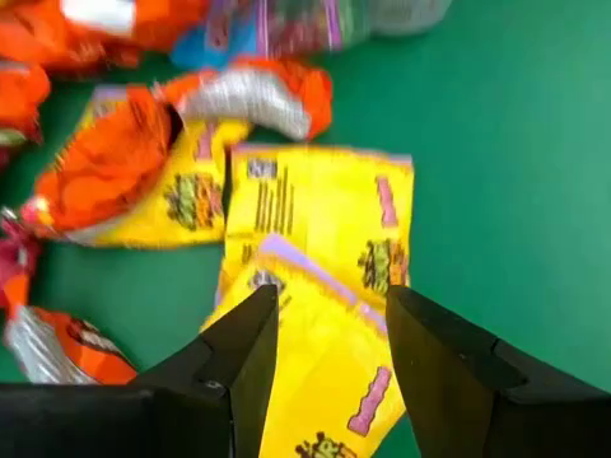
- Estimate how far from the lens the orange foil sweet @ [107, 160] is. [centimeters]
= 14.8
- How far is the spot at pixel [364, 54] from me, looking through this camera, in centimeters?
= 20.5
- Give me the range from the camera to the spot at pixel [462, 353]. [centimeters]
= 6.9
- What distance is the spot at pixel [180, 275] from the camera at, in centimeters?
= 16.6
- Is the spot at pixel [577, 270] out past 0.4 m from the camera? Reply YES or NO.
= NO
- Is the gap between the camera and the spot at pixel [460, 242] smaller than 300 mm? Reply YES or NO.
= YES
